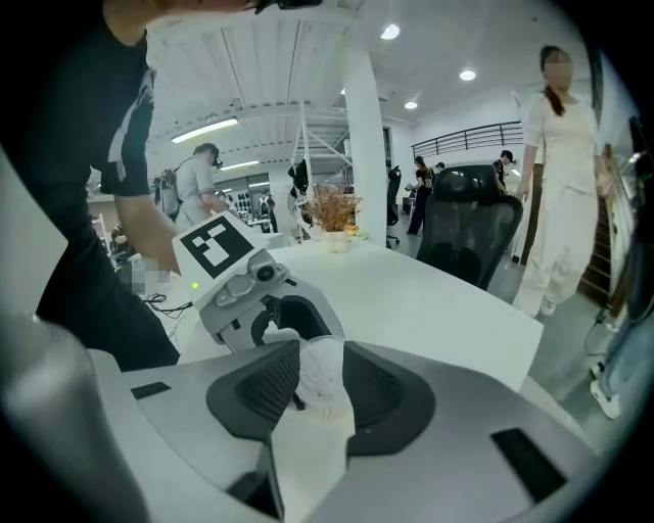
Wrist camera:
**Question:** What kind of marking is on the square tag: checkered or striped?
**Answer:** Checkered

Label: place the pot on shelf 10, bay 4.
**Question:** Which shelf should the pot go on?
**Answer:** The pot should go on shelf 10.

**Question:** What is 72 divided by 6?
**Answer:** It's 12

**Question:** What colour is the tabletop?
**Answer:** The tabletop is white.

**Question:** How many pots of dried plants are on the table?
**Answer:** Just one

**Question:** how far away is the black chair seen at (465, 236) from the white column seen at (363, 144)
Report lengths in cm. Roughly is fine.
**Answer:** roughly 112cm

